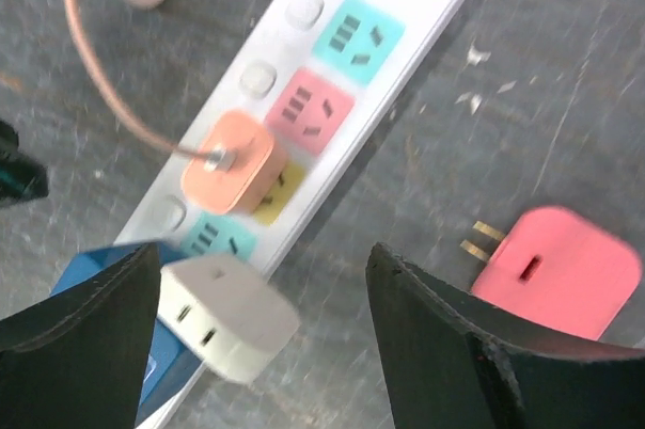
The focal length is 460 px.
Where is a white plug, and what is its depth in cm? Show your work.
Position in the image: (229, 316)
Opposite edges: (172, 263), (273, 357)
Span in the image = sqrt((273 - 172)^2 + (357 - 263)^2) = 138 px
Real span: about 5.4 cm
Depth = focal length * real span / span in the image = 460 * 5.4 / 138 = 18.0 cm
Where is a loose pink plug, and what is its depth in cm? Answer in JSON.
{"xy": [560, 268], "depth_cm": 21.7}
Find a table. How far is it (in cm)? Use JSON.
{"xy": [565, 81], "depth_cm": 23.3}
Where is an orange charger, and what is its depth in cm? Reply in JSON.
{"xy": [229, 167], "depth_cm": 18.9}
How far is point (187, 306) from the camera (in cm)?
17.2
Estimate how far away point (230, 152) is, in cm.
18.6
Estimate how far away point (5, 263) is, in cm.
30.0
